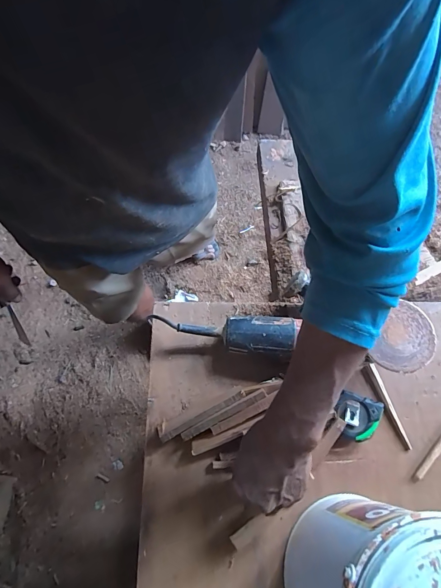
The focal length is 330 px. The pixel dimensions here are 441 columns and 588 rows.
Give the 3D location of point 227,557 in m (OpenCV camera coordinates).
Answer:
(0.009, 0.328, 0.411)

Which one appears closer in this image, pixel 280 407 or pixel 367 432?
pixel 280 407

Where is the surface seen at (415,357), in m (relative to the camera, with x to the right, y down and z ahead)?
(0.248, 0.081, 0.422)

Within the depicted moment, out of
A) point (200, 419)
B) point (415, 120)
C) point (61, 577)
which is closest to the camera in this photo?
point (415, 120)

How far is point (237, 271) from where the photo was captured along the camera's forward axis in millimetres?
1364

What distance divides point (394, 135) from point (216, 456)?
419 millimetres

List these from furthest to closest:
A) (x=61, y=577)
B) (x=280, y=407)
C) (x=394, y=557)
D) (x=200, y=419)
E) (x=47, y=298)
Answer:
(x=47, y=298)
(x=61, y=577)
(x=200, y=419)
(x=280, y=407)
(x=394, y=557)

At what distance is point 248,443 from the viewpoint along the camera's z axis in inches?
14.59

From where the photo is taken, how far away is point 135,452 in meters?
1.104

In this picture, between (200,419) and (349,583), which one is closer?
(349,583)

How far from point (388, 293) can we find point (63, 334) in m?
1.212

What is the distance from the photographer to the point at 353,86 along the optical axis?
0.661ft

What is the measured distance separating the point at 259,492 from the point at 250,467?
24 millimetres

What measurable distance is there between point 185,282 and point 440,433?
991 mm

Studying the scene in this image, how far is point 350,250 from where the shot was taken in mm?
270

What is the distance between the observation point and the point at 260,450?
1.163ft

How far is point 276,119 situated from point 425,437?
155.9 cm

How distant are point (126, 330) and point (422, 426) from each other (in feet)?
3.274

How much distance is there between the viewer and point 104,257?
0.534m

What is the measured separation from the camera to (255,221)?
148.7cm

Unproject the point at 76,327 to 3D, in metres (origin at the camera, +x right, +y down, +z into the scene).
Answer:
(-0.544, 0.126, 1.251)

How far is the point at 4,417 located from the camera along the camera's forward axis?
109.3 centimetres

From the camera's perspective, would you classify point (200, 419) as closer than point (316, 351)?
No
